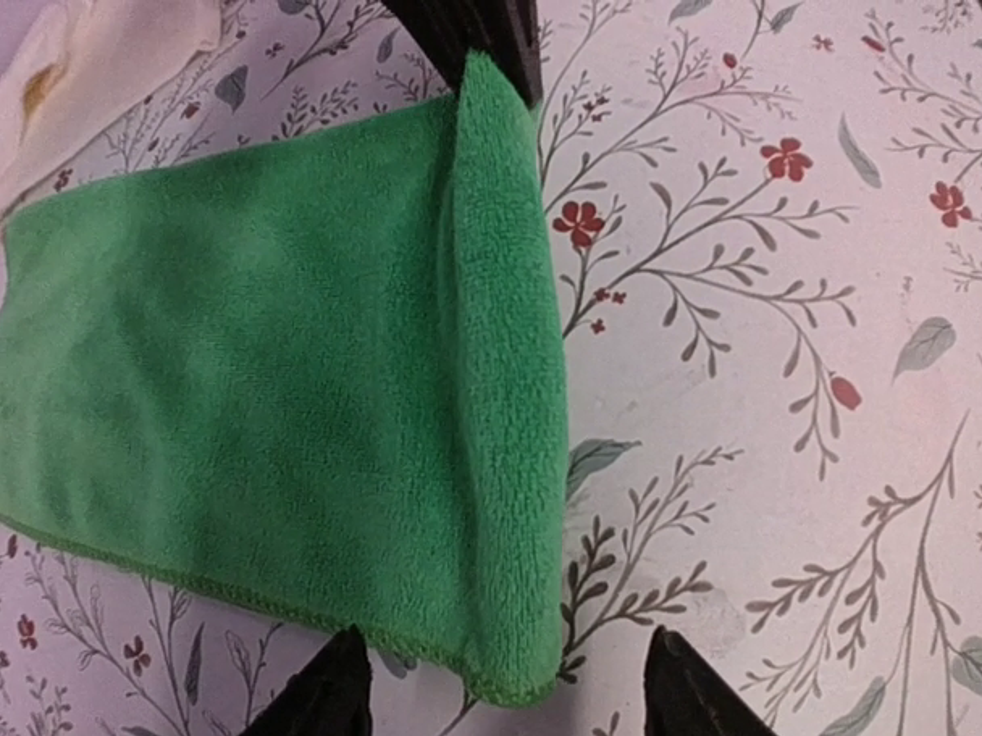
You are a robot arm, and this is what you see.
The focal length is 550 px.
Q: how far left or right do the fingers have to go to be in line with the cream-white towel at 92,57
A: 28.9 cm left
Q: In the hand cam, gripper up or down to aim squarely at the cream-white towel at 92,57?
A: Up
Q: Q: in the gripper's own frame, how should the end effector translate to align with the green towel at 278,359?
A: 6.7 cm left, 2.7 cm up
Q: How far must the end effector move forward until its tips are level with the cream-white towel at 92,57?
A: About 27.1 cm
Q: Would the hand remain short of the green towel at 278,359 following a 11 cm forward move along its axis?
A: No
